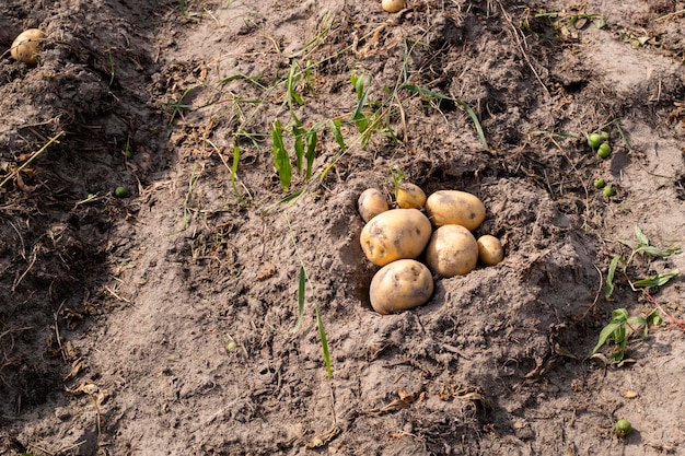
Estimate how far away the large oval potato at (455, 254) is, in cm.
297.5
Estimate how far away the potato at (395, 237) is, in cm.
296.7
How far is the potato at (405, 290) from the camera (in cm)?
289.5
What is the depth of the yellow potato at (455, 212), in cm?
310.2
